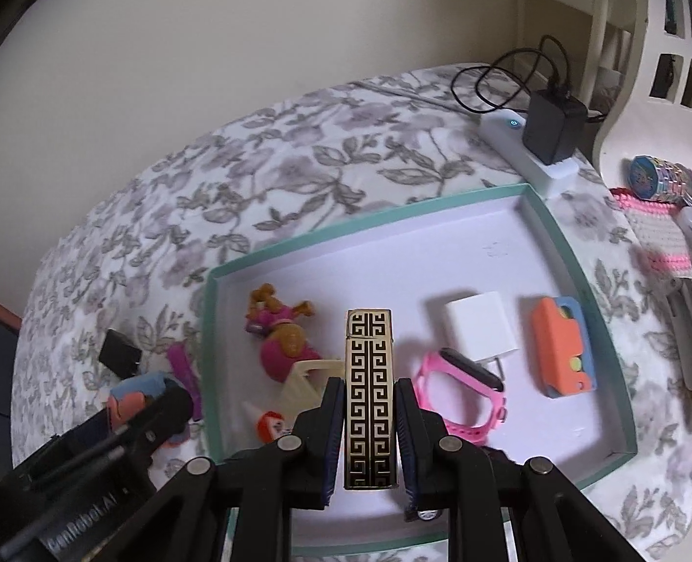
Measured from the camera, the point at [427, 493] is 57 millimeters away.
Between the point at [436, 521] and the point at [576, 198], the one closer to the camera is the point at [436, 521].
Seen from the camera, the point at [126, 165] lies at a depth of 476 millimeters.
Between the point at [585, 319] and the point at [229, 497], the lens is nearest to the point at [229, 497].
